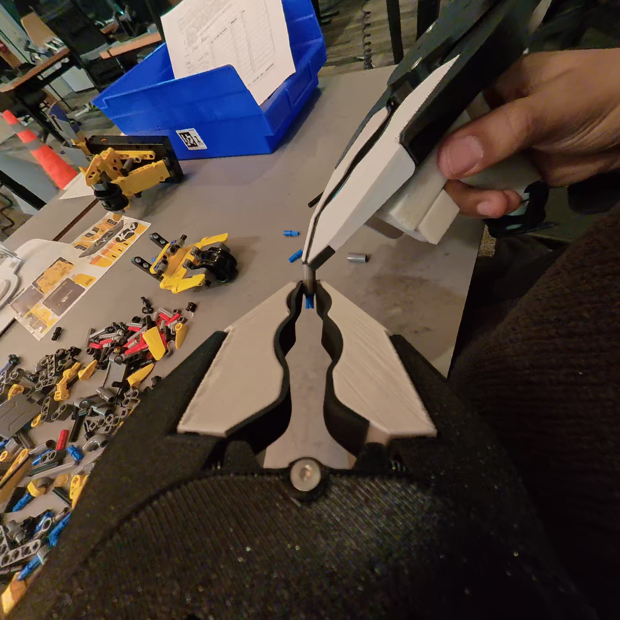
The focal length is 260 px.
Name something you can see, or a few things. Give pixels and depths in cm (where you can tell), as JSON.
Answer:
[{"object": "small blue pin", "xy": [309, 301]}, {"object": "grey table", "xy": [402, 302], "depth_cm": 19.5}, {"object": "blue bin", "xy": [208, 100], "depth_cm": 32.0}, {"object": "short grey sleeve", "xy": [307, 277], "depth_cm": 14.0}]

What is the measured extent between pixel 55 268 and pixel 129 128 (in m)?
0.245

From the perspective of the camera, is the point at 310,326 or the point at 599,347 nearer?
the point at 599,347

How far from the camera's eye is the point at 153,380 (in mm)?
217

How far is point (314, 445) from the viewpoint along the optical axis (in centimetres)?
16.3

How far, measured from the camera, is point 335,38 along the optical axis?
2.603m

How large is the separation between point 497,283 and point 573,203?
0.203 ft

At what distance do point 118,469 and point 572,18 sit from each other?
2.407 m

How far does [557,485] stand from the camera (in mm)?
82

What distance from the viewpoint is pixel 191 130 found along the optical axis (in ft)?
1.221

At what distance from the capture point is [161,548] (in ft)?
0.139

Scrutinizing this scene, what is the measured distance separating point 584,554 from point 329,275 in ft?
0.635

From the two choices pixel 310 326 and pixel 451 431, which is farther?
pixel 310 326

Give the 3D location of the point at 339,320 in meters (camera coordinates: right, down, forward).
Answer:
(0.012, 0.004, 0.102)

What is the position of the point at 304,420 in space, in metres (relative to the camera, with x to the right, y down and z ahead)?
(-0.004, 0.074, 0.173)

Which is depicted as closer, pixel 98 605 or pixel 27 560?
pixel 98 605

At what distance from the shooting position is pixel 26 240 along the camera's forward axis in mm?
456

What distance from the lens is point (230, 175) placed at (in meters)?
0.367
